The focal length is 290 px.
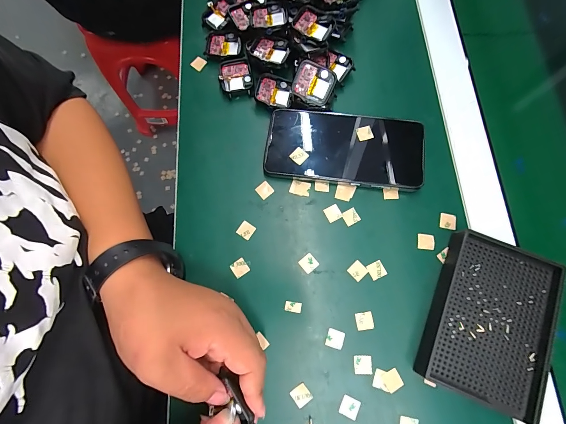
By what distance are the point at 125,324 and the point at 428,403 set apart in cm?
25.6

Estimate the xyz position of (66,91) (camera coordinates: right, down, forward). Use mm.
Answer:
(-220, -122, 289)

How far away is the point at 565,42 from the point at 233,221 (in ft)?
2.539

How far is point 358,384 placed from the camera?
0.833 ft

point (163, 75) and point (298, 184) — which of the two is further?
point (163, 75)

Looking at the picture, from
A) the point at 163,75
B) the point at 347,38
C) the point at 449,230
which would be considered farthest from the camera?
the point at 163,75

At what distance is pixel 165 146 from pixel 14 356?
40.90 inches

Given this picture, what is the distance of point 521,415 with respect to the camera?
0.764 feet

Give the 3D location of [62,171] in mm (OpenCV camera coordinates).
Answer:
(-192, -35, 248)

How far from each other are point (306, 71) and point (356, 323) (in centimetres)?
25.8

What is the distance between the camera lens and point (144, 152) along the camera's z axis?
110.4 centimetres

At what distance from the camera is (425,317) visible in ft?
0.874

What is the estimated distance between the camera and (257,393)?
211mm

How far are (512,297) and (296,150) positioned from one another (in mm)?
243

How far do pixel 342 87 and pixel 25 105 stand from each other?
0.300m

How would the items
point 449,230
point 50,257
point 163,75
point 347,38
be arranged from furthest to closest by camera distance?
1. point 163,75
2. point 347,38
3. point 449,230
4. point 50,257

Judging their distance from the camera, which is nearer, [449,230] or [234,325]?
[234,325]

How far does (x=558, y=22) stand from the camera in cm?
57.9

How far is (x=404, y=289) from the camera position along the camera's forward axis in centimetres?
27.4

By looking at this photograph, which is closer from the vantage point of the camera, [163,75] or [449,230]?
[449,230]

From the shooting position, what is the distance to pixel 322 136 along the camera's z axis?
30.5cm

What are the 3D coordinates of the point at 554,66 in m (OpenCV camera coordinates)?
(0.590, -0.316, 0.622)

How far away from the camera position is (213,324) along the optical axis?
0.203 m
